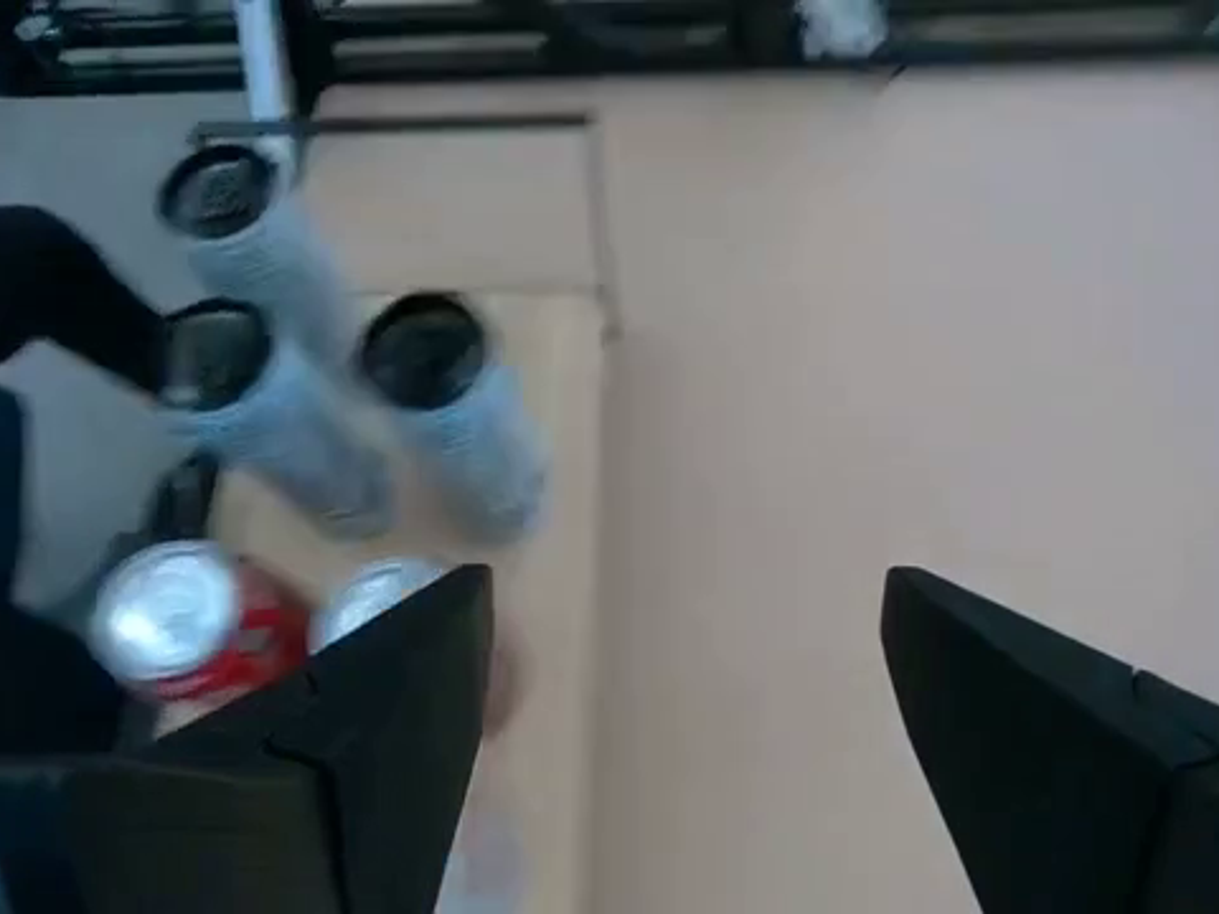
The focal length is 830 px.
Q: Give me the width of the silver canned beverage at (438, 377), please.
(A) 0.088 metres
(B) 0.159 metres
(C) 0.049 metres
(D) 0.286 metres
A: C
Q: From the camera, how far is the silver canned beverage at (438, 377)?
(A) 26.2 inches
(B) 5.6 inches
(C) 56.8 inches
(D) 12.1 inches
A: D
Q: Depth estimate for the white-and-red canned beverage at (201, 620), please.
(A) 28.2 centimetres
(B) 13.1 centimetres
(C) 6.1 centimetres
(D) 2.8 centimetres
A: A
